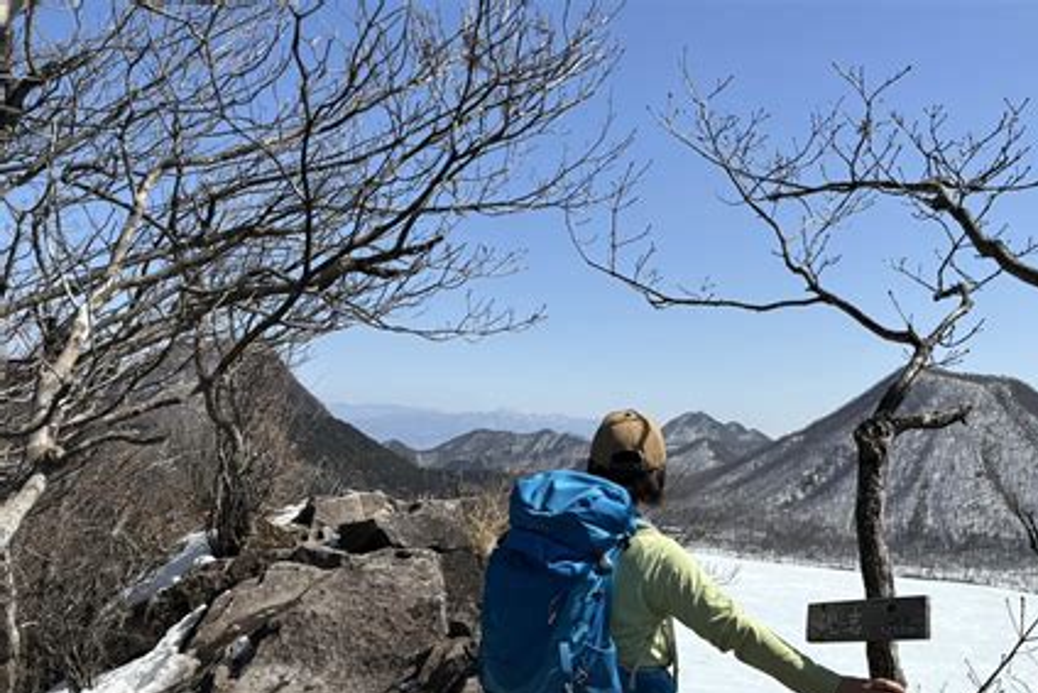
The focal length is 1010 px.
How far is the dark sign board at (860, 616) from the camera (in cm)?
259.2
